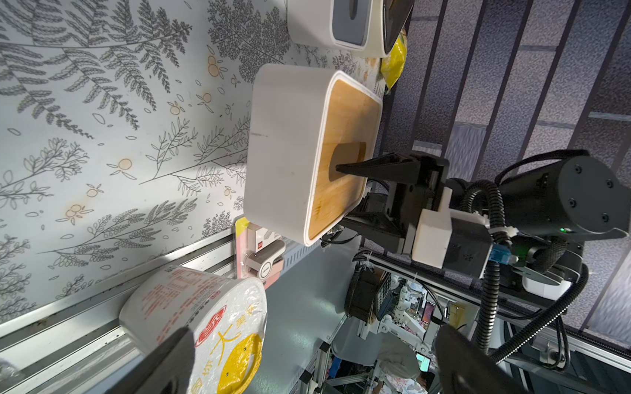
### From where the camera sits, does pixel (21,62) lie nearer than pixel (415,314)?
yes

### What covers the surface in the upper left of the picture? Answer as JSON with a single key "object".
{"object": "a white cloth or sheet printed with grey leaves and plants"}

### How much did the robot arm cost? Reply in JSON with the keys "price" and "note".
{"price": null, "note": "The photo doesn't show what the robot arm cost, so I can't tell."}

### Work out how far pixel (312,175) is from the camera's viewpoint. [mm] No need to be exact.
roughly 167 mm

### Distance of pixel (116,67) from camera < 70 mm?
no

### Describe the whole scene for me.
A table covered with a white cloth printed with grey leaves and plants holds a white box with a wood-coloured face, and a black robot arm reaches toward it from the right. A white tub with red and yellow printing lies near the bottom, next to metal rails at the table's edge. Beyond the table are a grey patterned surface and a cluttered area of the room.

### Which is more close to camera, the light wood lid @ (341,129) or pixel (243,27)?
the light wood lid @ (341,129)

